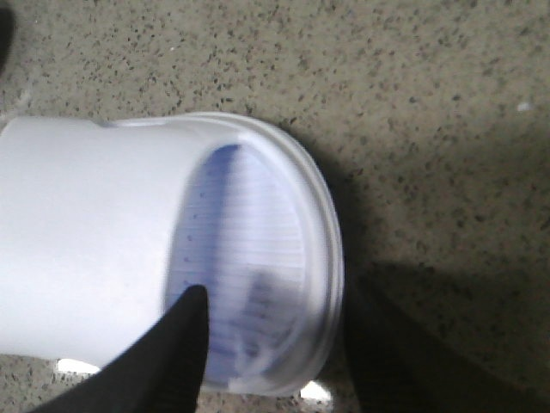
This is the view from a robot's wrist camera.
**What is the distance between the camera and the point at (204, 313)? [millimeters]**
about 103 millimeters

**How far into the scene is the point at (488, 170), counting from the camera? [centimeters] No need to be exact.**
about 13 centimeters

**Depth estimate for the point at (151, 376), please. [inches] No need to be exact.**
about 3 inches

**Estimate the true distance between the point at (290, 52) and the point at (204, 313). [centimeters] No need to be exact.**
about 12 centimeters

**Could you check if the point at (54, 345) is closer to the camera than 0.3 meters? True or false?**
true

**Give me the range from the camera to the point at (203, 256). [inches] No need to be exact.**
about 5 inches

